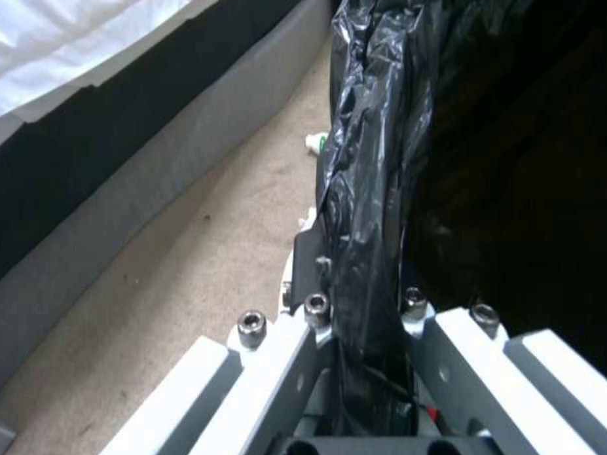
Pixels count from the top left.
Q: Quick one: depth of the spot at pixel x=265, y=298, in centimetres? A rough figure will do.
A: 59 cm.
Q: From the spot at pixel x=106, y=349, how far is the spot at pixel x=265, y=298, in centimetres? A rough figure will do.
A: 31 cm.
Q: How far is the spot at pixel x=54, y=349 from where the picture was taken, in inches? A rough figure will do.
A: 24 in.
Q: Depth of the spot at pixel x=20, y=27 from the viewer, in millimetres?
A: 414 mm.
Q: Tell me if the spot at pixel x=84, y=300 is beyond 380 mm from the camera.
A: Yes.
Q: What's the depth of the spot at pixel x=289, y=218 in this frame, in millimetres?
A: 708 mm.
